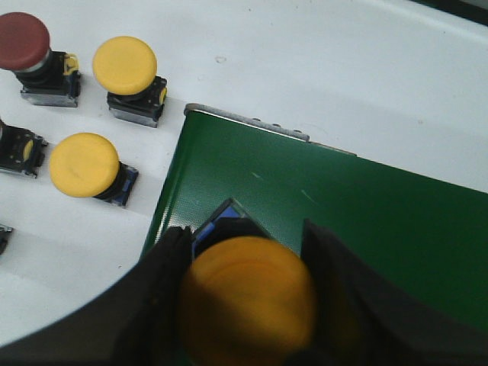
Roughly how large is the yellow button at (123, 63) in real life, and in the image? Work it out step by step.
Physical size ≈ 3.7 cm
Edges: (103, 43), (146, 87)
Size in the image = sqrt((146 - 103)^2 + (87 - 43)^2) = 62 px
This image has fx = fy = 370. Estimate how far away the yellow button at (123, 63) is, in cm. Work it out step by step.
Distance = focal length * physical size / size in the image = 370 * 3.7 / 62 = 22.1 cm
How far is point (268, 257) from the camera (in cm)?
10.3
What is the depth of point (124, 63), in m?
0.229
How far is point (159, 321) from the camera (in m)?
0.087
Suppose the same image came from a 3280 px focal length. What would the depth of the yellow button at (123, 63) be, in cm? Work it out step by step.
Distance = focal length * physical size / size in the image = 3280 * 3.7 / 62 = 195.7 cm
